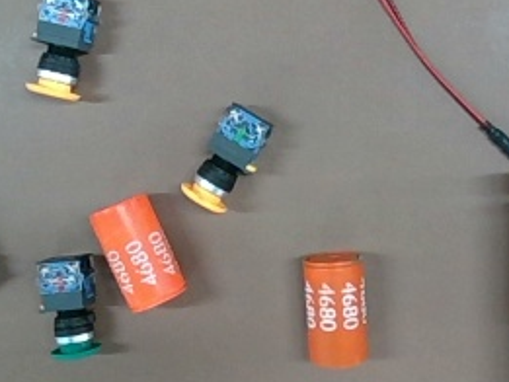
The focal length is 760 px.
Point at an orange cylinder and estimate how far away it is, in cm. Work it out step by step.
Location: (131, 236)
Endpoints: (117, 204), (160, 302)
Apparent size = sqrt((160 - 117)^2 + (302 - 204)^2) = 107 px
Real size ≈ 7.9 cm
Distance = focal length * real size / apparent size = 760 * 7.9 / 107 = 56.1 cm
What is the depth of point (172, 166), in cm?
58.5
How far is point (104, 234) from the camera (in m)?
0.56
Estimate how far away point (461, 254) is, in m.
0.58
